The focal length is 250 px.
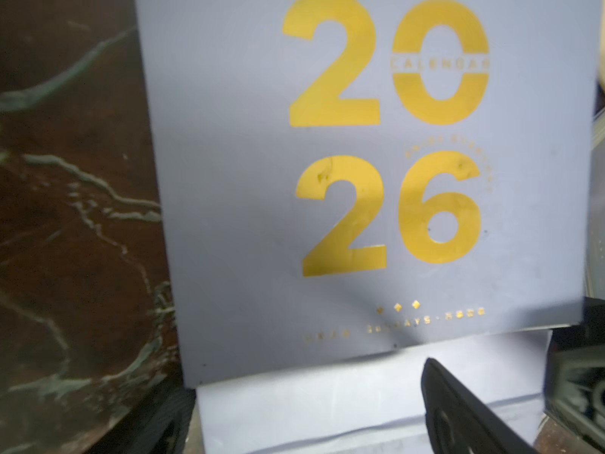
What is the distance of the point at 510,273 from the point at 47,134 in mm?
161

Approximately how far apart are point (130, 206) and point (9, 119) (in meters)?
0.035

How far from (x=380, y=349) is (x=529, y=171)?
0.270 ft

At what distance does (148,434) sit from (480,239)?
0.120 metres

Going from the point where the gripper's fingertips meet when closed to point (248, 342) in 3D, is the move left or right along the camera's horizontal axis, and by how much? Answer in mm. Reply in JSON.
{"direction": "left", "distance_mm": 20}

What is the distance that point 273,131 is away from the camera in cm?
7.9

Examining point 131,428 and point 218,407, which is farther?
point 218,407

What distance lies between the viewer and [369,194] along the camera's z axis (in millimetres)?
86

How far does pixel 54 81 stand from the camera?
74mm

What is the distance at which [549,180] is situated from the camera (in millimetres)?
93

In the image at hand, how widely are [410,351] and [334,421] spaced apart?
45 mm

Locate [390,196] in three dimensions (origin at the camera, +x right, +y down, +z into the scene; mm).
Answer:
(30, -10, 87)

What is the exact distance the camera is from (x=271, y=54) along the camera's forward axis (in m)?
0.076

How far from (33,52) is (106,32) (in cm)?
1.9

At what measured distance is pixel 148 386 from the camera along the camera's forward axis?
0.095 meters

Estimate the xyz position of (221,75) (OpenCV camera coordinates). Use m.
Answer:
(-0.024, -0.042, 0.076)

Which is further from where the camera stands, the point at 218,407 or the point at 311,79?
the point at 218,407

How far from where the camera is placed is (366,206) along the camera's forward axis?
0.087m

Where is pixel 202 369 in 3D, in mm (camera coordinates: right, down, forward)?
(-33, 44, 85)

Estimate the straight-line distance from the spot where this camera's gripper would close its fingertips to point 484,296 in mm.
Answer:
72

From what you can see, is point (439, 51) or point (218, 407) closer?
point (439, 51)

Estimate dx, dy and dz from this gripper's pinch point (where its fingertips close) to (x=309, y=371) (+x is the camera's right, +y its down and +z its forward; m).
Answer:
(0.001, 0.007, 0.012)

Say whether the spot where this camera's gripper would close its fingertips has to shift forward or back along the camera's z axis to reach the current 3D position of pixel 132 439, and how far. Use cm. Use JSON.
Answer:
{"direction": "back", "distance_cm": 3.2}

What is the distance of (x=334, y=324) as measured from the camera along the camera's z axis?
0.297 ft

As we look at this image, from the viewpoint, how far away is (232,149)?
7.9cm
